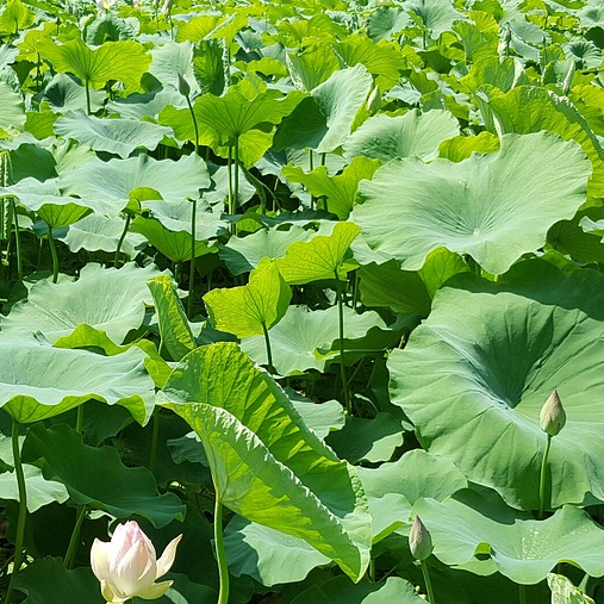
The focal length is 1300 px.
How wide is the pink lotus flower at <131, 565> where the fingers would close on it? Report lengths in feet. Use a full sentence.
The width of the pink lotus flower at <131, 565> is 0.3 feet.

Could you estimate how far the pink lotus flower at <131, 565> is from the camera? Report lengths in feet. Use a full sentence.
The picture puts the pink lotus flower at <131, 565> at a depth of 5.3 feet.

